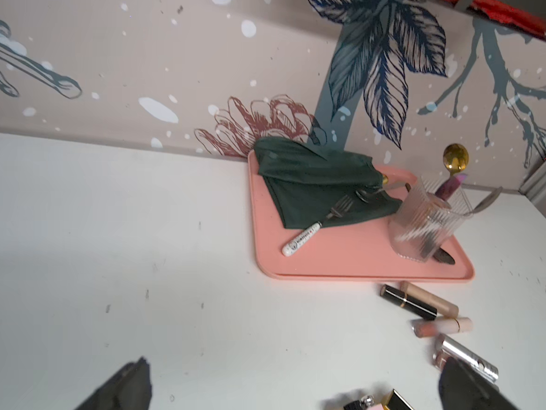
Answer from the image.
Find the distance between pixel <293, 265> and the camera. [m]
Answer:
0.446 m or so.
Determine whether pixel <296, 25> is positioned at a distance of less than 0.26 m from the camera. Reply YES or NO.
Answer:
NO.
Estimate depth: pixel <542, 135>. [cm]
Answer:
73.5 cm.
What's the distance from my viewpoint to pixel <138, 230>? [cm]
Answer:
Around 43.2 cm.
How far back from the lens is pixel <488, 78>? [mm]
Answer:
Around 611 mm.
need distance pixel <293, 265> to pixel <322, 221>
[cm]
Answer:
About 10.0 cm.
